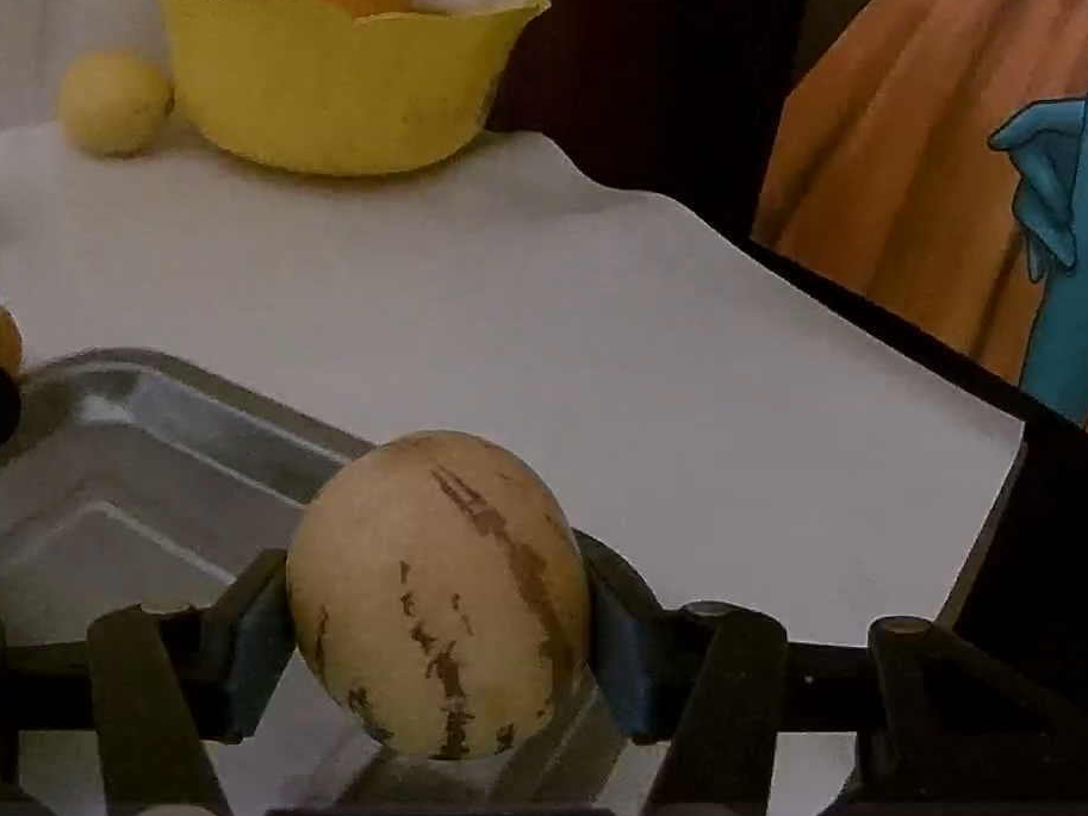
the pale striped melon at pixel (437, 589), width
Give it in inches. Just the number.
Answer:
1.6
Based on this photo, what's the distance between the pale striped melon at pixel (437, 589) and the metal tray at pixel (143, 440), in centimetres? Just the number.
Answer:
17.3
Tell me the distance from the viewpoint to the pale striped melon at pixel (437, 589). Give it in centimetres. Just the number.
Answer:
11.4
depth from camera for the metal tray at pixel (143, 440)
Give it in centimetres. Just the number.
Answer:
26.2
